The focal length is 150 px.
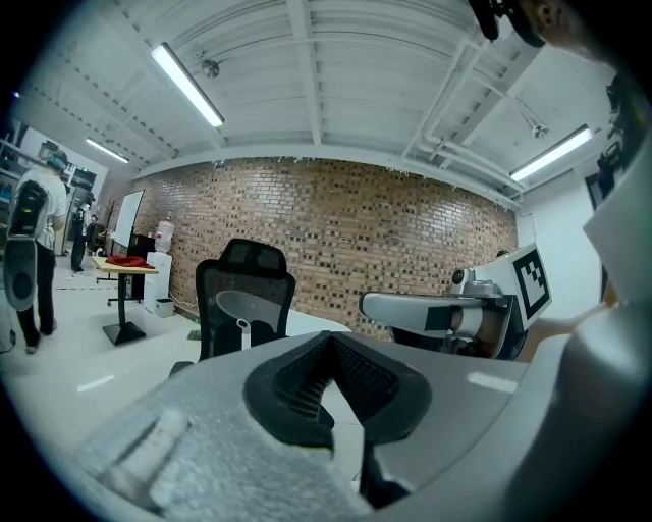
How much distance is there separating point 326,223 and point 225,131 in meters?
2.226

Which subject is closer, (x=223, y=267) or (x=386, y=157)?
(x=223, y=267)

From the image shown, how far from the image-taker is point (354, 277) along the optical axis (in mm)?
1610

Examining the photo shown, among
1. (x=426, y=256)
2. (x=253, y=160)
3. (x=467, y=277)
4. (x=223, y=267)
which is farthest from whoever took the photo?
(x=253, y=160)

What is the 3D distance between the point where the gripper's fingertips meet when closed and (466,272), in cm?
15.4

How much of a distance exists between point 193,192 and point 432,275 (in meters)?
3.518

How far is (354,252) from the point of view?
1.635 meters

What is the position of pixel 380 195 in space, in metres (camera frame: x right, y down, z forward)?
(0.612, -0.717, 1.681)

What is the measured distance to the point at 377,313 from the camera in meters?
0.116

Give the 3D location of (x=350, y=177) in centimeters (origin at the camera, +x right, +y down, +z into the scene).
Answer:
(27.2, -94.2, 171.7)

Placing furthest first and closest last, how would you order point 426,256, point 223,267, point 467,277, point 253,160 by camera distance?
1. point 253,160
2. point 426,256
3. point 223,267
4. point 467,277

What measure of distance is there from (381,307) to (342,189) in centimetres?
179.8

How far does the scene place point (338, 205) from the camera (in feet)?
5.545

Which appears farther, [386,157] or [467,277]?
[386,157]

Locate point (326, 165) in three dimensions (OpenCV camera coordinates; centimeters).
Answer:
(-2.2, -112.8, 174.7)

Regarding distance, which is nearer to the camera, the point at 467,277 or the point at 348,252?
the point at 467,277

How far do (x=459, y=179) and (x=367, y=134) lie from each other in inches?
54.66

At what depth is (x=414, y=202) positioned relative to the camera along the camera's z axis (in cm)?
165.5

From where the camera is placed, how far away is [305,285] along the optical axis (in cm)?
162.6

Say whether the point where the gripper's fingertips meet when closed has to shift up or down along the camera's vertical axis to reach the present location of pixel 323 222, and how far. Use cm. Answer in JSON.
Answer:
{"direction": "up", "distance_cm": 42.7}

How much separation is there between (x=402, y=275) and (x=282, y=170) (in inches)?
75.69

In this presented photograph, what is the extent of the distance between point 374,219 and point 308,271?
933mm

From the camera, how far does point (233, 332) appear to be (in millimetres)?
614

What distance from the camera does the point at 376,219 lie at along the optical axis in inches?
65.19

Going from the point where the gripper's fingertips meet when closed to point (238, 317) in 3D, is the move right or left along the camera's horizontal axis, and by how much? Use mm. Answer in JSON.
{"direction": "left", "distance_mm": 437}

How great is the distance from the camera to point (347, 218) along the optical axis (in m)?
1.671

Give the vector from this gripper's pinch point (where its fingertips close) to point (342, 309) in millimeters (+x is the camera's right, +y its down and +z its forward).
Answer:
(148, 515, 1474)
